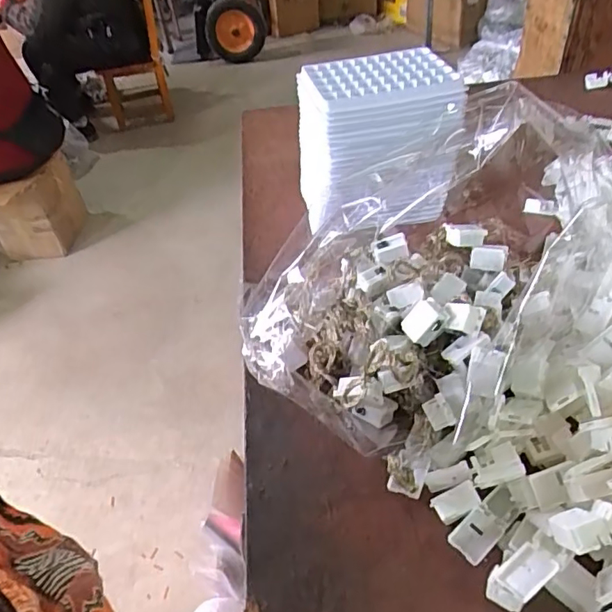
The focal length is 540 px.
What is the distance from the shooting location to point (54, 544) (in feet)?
0.881

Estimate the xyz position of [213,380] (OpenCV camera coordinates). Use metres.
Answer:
(-0.225, 0.181, 1.313)

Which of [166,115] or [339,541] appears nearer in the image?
[339,541]

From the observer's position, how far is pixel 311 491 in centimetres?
33.2

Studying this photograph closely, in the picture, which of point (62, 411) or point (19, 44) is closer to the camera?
point (62, 411)

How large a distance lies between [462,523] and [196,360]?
115.6 cm

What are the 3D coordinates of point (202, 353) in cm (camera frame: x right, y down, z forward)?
(-27.0, 12.5, 140.6)

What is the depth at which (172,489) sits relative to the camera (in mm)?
1103

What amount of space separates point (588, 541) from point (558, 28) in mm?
1369

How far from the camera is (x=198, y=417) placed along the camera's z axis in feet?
4.021

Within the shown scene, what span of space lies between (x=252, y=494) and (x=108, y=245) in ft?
5.351

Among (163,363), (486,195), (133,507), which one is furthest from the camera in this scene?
(163,363)

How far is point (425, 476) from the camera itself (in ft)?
1.041

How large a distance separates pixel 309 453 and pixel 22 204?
160.1 cm

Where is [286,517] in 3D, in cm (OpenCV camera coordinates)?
(-1.1, 12.7, 32.2)

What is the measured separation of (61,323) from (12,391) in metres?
0.229

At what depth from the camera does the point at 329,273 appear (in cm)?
42.7

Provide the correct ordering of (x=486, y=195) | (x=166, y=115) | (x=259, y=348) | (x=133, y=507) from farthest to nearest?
(x=166, y=115) > (x=133, y=507) > (x=486, y=195) > (x=259, y=348)

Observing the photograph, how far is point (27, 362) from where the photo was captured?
1.445 m

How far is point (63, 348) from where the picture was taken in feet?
4.776

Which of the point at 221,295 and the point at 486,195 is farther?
the point at 221,295

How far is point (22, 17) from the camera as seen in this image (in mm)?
2090

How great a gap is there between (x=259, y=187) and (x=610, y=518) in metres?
0.507
